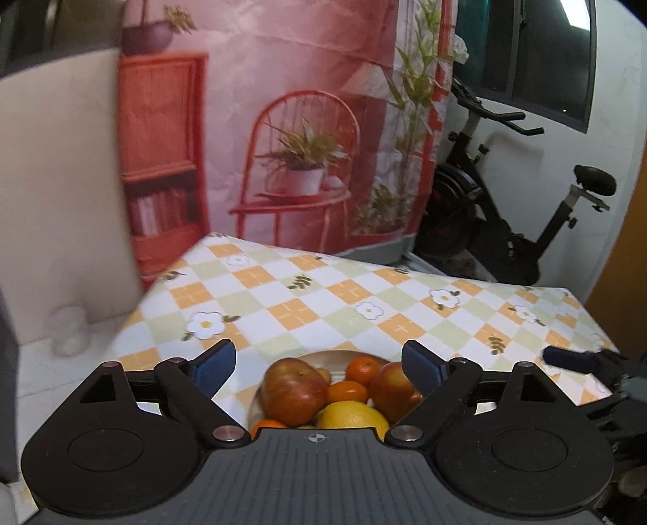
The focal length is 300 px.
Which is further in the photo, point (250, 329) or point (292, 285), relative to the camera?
point (292, 285)

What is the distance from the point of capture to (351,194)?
42.04 inches

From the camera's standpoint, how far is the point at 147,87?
0.501 meters

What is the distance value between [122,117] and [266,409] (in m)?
0.665

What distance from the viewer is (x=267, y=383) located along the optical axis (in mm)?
257

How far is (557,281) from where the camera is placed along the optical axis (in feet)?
3.921

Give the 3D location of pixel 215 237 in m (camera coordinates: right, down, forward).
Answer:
(-0.211, -0.075, 0.600)

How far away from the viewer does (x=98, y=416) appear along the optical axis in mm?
55

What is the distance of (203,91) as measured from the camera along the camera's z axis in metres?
0.586

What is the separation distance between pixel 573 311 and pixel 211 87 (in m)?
0.995

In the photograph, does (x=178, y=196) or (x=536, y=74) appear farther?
(x=536, y=74)

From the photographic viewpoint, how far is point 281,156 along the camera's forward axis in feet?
2.690

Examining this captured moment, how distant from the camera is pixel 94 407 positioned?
5.8 centimetres

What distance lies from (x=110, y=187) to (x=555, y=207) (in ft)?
6.133

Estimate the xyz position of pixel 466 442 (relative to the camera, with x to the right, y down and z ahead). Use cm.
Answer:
(3.2, 3.7, 5.2)

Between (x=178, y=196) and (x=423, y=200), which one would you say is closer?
(x=178, y=196)

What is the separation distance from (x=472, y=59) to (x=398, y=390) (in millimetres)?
1975

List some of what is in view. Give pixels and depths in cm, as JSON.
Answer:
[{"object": "exercise bike", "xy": [505, 225], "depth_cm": 105.5}, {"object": "lemon", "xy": [352, 415], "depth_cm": 23.3}, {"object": "printed backdrop", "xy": [303, 121], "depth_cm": 79.7}]
